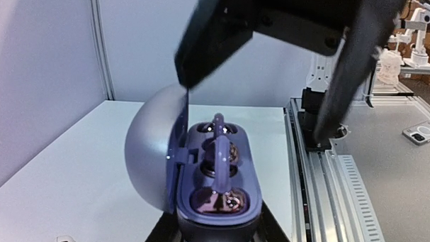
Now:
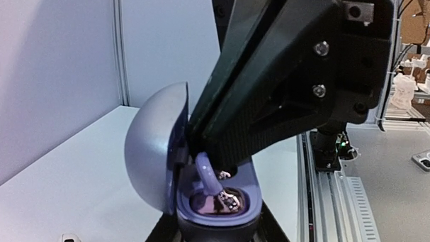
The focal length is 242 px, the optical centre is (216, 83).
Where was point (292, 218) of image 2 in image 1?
[286, 202]
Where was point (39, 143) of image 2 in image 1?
[27, 146]
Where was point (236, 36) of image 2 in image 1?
moved
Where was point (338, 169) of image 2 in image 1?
[329, 148]
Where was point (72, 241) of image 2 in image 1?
out of view
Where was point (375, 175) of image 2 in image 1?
[366, 152]
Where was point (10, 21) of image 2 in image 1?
out of view
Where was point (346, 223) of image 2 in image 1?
[341, 203]
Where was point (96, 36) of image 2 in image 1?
[76, 32]
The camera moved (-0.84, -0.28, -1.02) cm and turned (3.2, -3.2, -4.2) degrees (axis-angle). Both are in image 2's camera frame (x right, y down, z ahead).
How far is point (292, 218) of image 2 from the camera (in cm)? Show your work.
Same point in image 1: (286, 202)
Lens distortion: too large to triangulate
Estimated depth ~ 40.5 cm
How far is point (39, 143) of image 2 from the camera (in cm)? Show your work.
Same point in image 1: (27, 146)
Lens distortion: too large to triangulate
Estimated depth ~ 57.0 cm
